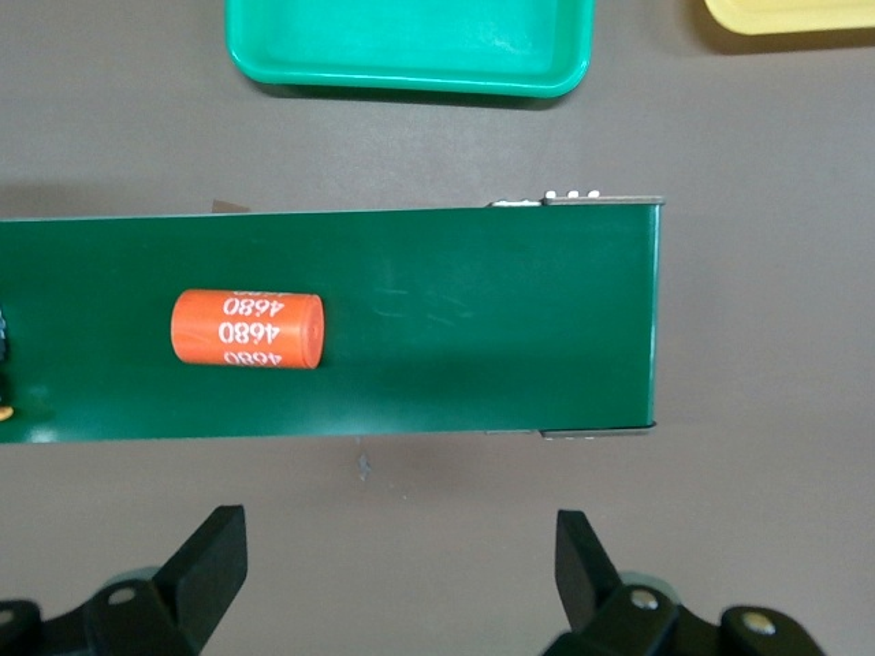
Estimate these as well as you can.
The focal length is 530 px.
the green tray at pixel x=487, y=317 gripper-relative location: 0.043 m to the right, 0.046 m up, 0.190 m forward
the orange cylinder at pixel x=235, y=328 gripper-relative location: 0.110 m to the left, 0.043 m up, 0.157 m forward
